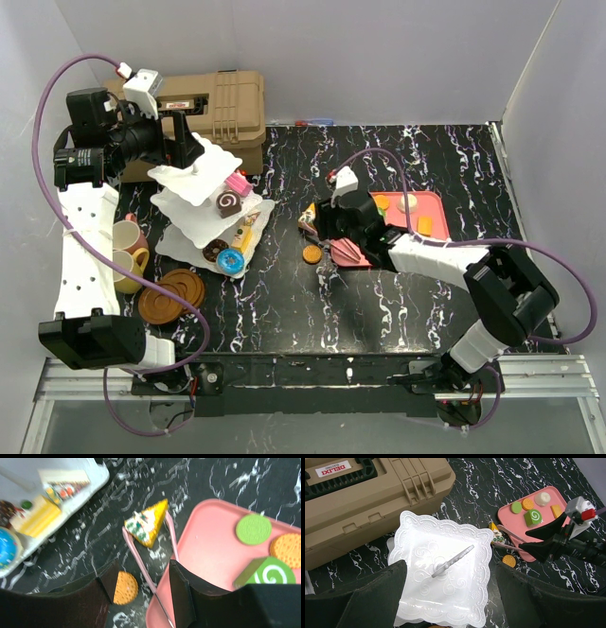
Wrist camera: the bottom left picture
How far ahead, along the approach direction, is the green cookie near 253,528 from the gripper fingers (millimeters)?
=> 69 millimeters
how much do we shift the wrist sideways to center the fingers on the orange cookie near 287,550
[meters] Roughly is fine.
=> 0.19 meters right
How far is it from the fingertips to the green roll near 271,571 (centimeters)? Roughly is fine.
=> 16 centimeters
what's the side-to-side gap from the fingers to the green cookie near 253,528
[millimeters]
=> 152 millimeters right
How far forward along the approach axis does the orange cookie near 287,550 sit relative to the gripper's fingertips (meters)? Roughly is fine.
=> 0.04 meters
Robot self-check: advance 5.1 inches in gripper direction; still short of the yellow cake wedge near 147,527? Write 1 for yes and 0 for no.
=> 0
